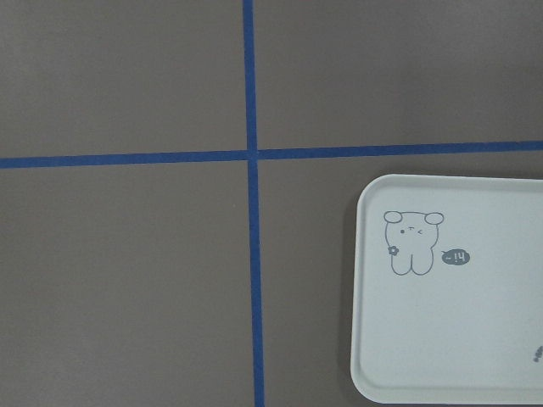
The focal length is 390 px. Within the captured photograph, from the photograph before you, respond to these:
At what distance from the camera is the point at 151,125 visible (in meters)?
0.382

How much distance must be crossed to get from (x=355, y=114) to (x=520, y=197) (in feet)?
0.602

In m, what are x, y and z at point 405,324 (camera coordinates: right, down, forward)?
(0.131, 0.116, 0.387)

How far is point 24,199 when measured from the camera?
0.377 meters

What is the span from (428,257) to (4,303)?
0.412 metres

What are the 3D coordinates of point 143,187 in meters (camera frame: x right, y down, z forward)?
(-0.124, -0.017, 0.382)

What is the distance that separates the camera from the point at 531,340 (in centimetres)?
39.2

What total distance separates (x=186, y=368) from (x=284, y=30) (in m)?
0.344

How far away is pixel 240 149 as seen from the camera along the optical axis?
385 millimetres

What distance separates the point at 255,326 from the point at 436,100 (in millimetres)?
286

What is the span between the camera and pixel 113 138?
0.381 metres

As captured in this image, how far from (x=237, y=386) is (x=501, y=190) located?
322 millimetres

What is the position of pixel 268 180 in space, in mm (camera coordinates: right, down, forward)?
(-3, -25, 386)

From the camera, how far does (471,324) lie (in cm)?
39.0

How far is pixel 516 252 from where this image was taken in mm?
392

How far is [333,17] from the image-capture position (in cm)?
38.9

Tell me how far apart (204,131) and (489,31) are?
11.86 inches

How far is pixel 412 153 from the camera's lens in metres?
0.391
